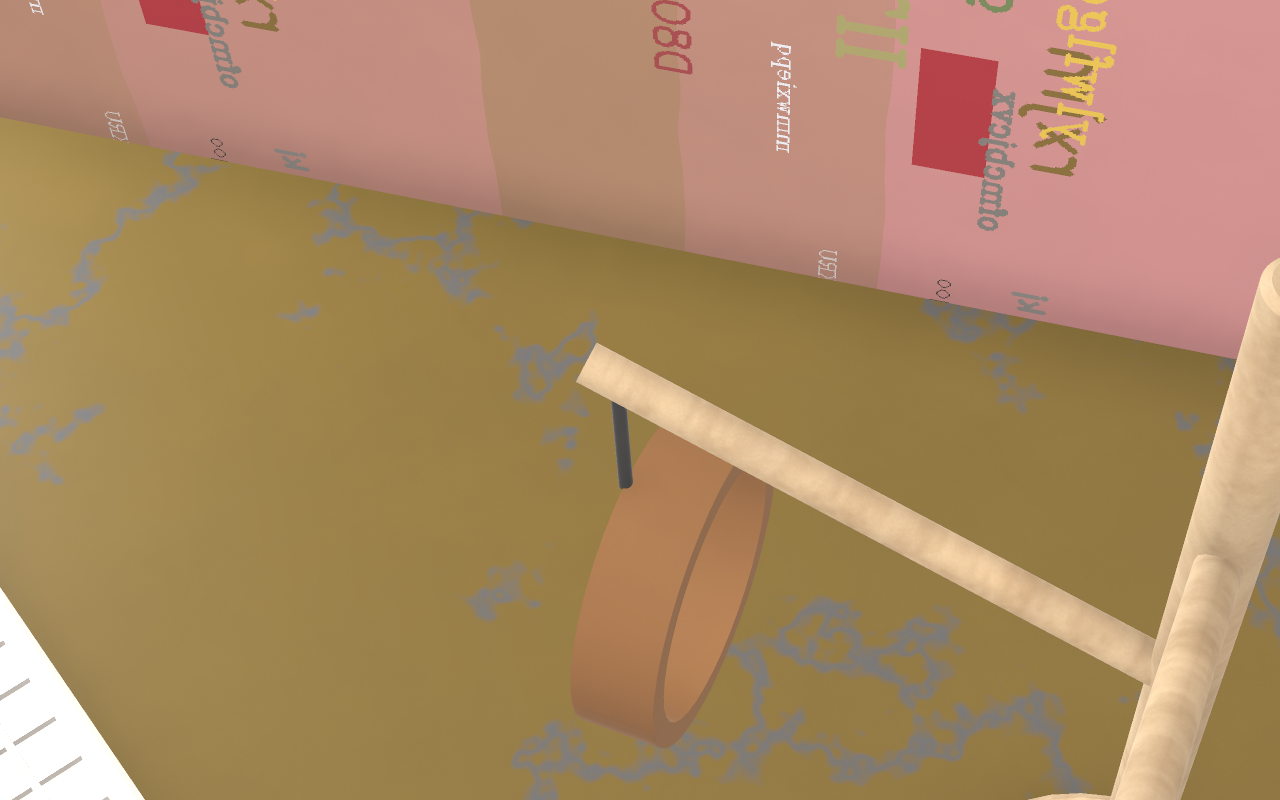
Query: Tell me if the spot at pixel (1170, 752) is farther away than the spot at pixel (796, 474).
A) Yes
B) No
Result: B
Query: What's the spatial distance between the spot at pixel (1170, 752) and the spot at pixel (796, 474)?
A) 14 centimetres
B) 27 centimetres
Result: A
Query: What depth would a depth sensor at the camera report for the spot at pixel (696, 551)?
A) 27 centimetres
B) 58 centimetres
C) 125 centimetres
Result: B
